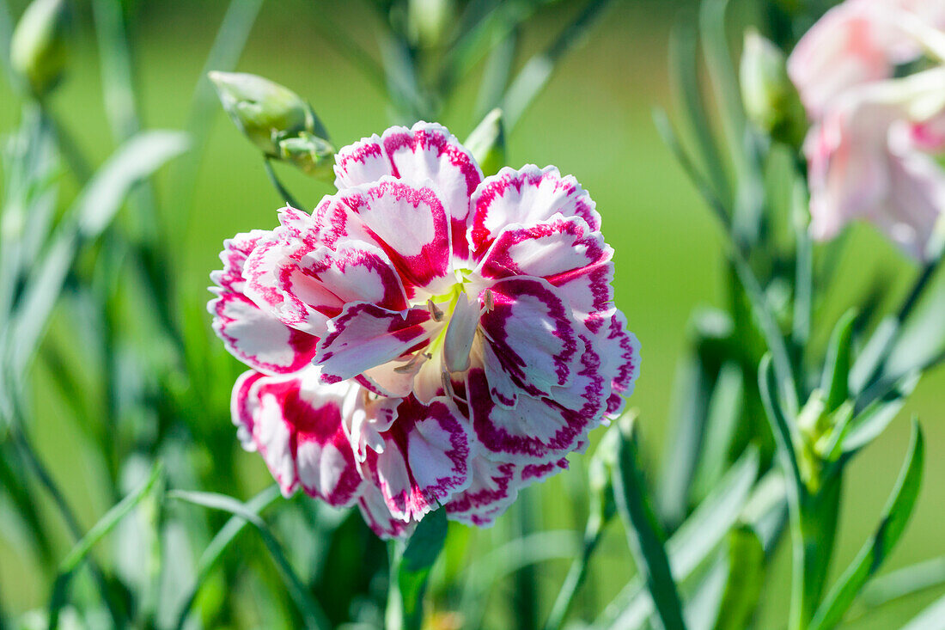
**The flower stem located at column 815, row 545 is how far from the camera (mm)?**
186 mm.

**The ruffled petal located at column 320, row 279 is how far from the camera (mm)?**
146 mm.

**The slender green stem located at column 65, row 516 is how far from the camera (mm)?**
190 mm.

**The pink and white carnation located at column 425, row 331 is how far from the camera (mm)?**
151 mm.

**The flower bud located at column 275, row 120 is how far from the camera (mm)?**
162 mm.

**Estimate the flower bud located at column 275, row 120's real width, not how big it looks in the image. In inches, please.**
About 0.3 in across.

